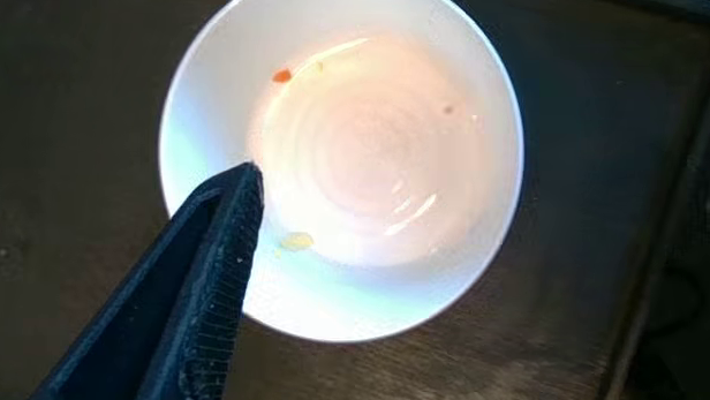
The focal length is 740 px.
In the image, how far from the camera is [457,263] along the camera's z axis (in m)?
0.256

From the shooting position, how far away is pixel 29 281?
0.333 meters

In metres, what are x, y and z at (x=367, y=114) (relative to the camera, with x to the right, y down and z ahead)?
(0.005, -0.032, 0.285)

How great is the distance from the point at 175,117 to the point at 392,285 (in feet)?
0.311

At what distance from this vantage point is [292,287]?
0.266 metres

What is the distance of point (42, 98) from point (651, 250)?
0.258m

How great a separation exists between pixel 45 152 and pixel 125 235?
0.168ft

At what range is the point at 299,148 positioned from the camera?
291mm

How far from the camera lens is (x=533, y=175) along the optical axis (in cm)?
27.4

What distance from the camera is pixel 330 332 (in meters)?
0.246

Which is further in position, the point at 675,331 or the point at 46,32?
the point at 46,32

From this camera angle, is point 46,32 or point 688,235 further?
point 46,32

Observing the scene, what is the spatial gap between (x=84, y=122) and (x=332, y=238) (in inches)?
4.73

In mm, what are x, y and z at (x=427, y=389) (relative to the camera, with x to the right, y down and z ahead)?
(28, 74, 287)

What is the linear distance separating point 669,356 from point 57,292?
0.830 feet

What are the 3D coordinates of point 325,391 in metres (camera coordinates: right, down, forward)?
(-0.011, 0.077, 0.298)

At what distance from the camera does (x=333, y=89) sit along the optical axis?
0.286m

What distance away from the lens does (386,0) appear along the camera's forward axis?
25.0 centimetres

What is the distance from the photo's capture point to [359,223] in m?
0.288

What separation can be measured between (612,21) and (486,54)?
0.210ft
